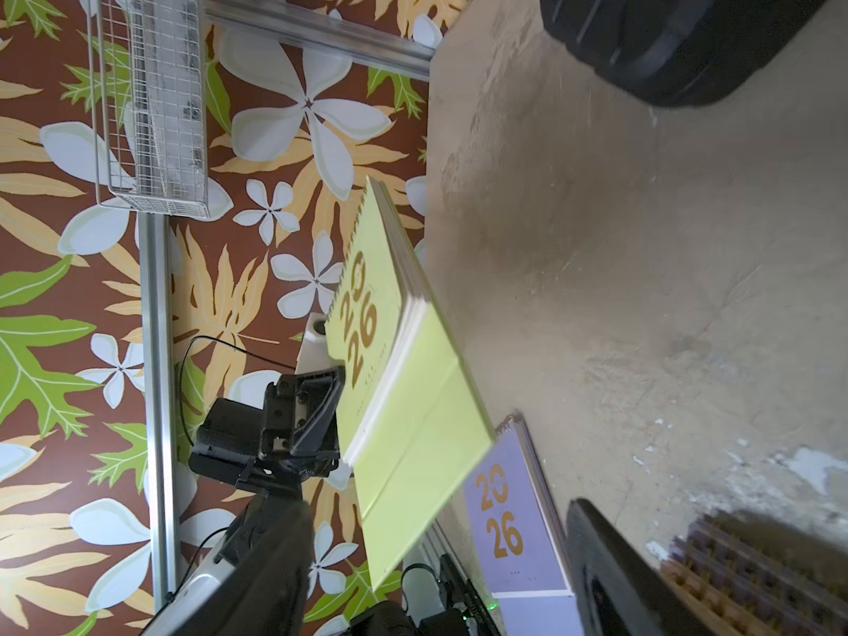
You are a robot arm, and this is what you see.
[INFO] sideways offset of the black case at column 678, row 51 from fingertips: Right: 10 cm.
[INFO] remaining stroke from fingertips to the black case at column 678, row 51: 12 cm.
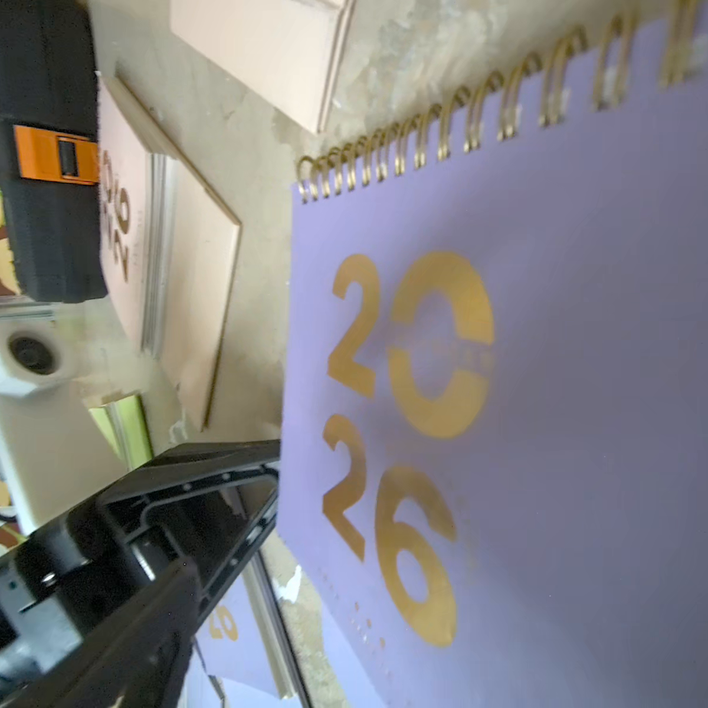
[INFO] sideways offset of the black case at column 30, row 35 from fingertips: Left: 28 cm.
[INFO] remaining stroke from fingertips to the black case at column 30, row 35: 31 cm.
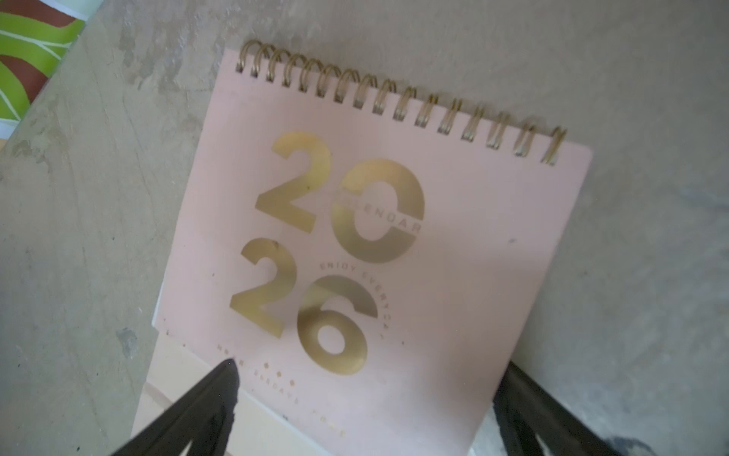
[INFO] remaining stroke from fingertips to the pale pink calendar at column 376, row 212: 3 cm.
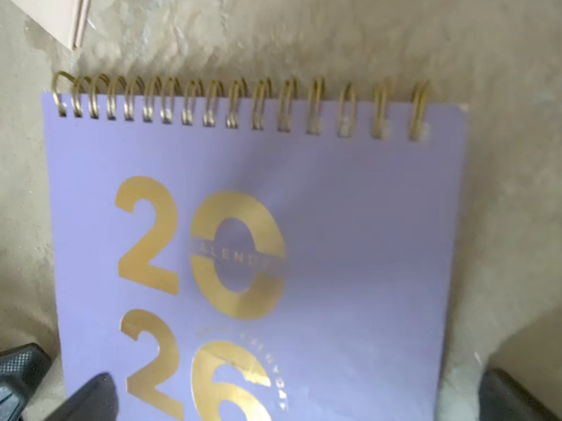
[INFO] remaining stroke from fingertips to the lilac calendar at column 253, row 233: 3 cm.
